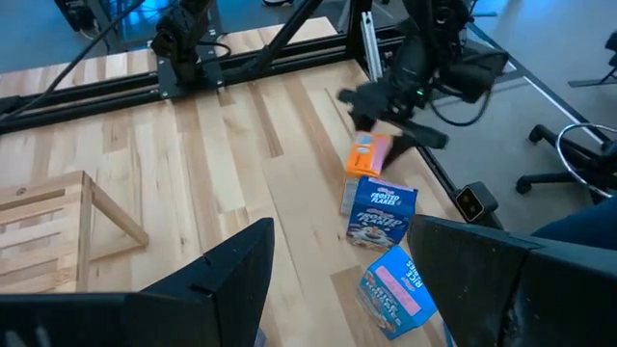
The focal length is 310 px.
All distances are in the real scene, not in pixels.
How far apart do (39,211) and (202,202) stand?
22.5 cm

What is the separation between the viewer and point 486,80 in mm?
382

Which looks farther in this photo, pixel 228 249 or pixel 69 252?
pixel 69 252

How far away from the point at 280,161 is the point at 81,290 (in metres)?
0.349

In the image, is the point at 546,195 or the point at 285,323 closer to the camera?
the point at 285,323

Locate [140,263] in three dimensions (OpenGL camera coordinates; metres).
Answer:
(-0.248, -0.126, -0.447)

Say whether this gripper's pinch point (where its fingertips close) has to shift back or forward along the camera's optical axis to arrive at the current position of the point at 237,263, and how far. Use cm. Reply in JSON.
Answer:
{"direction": "back", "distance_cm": 4.0}

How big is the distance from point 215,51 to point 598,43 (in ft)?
8.902

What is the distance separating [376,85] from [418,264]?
0.376 m

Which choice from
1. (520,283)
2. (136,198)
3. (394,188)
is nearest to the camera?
(520,283)

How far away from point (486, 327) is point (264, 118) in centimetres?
58.7

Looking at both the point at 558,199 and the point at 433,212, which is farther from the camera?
the point at 558,199

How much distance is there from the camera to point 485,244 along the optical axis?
70mm

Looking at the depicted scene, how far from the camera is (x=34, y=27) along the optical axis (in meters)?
2.003

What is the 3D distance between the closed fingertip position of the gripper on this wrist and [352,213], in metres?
0.299

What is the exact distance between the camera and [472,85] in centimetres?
39.2

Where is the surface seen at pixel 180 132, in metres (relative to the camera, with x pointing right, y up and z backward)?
(-0.249, 0.084, -0.592)

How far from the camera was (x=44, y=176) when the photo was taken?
52.2cm

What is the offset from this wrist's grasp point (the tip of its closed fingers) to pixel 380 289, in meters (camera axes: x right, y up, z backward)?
(0.065, -0.105, -0.232)

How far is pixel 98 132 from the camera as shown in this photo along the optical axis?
586 millimetres

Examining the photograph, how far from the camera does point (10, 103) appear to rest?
0.576m

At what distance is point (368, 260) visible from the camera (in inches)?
18.18

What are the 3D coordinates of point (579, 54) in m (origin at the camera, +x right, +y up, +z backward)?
(1.798, 0.818, -2.066)

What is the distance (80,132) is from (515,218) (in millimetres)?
1558

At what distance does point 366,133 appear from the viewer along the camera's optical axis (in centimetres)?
44.8

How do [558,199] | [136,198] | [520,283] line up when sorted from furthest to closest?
[558,199], [136,198], [520,283]

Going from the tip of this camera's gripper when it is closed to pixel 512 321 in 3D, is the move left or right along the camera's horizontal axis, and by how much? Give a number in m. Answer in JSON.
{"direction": "right", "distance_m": 0.028}
